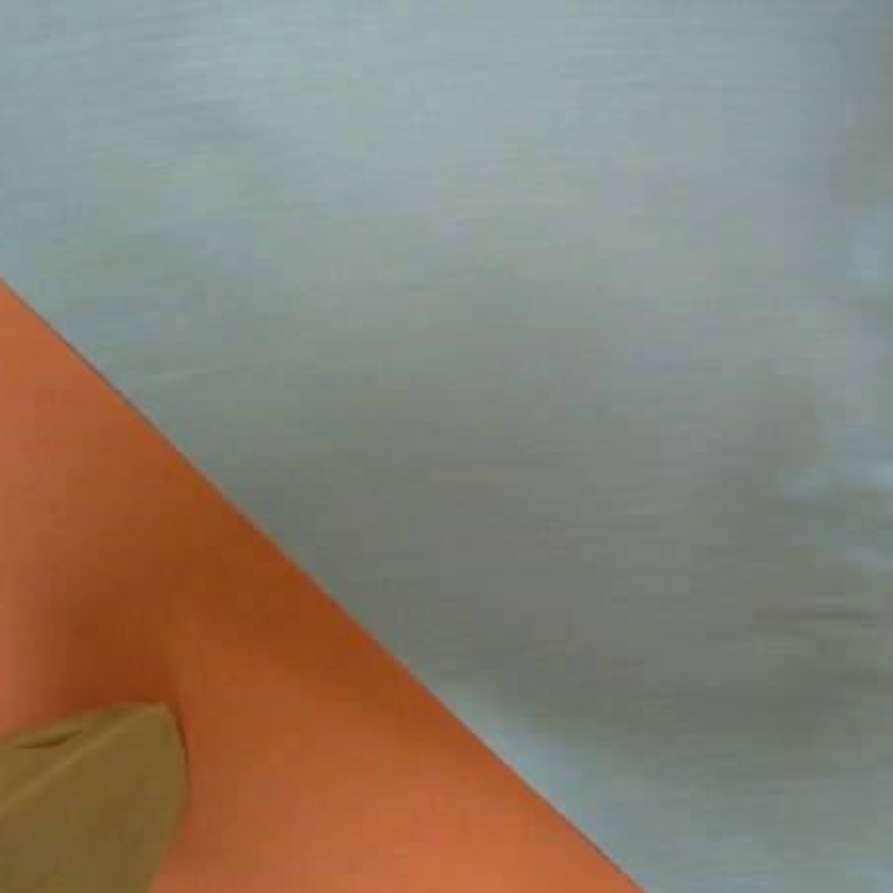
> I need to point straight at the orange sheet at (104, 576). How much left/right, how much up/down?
5.3 cm to the left and 2.1 cm up.
